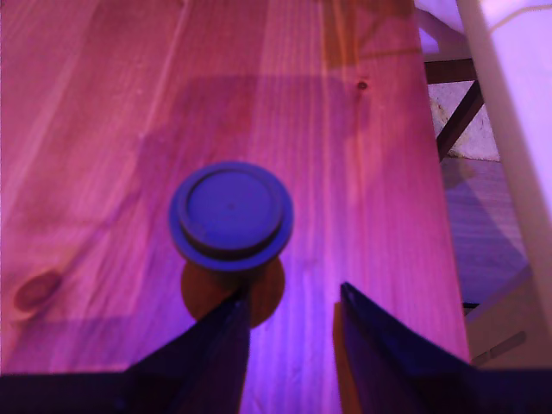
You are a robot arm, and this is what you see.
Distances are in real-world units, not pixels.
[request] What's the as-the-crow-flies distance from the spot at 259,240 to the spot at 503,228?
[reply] 1.083 m
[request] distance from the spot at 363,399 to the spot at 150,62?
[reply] 0.174 m
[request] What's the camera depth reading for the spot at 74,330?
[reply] 0.129 m
